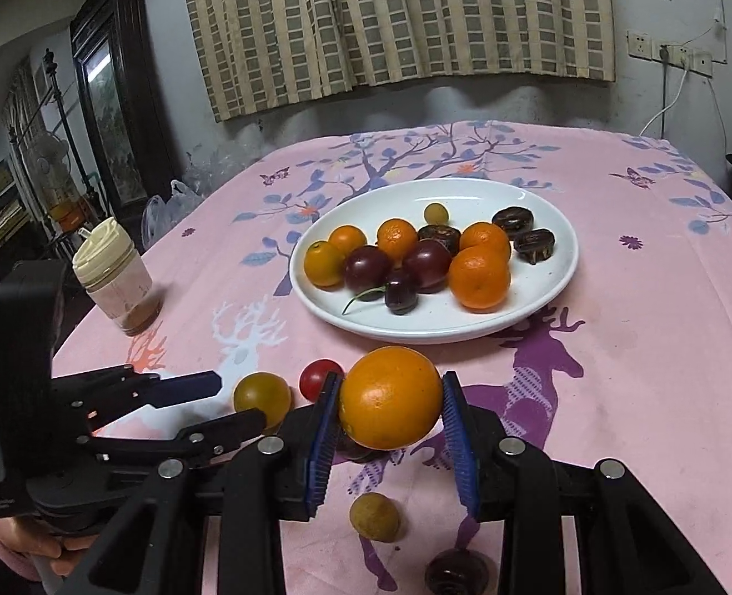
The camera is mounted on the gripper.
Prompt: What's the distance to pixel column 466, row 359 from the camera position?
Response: Depth: 22.3 centimeters.

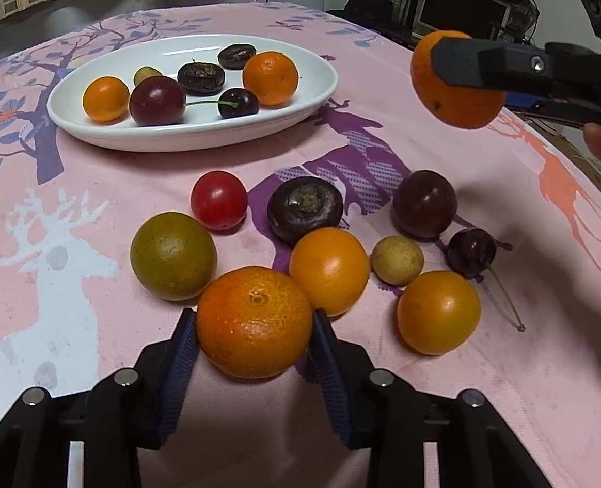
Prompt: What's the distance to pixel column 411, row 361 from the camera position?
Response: Depth: 13.2 centimeters.

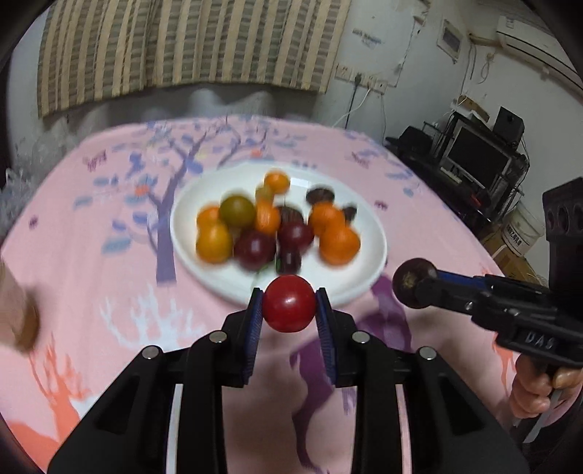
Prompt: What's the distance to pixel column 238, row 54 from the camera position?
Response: Depth: 65.4 centimeters.

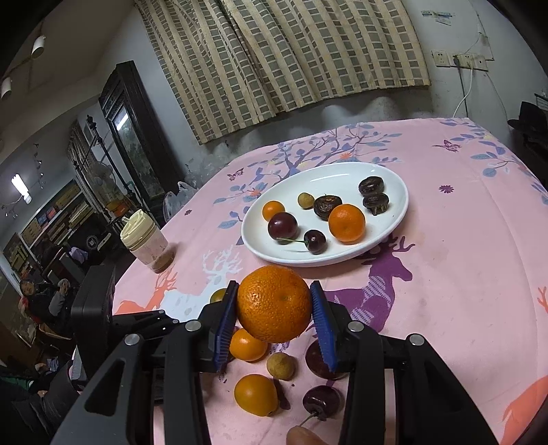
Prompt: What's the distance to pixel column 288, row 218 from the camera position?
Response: Depth: 28.5 centimeters.

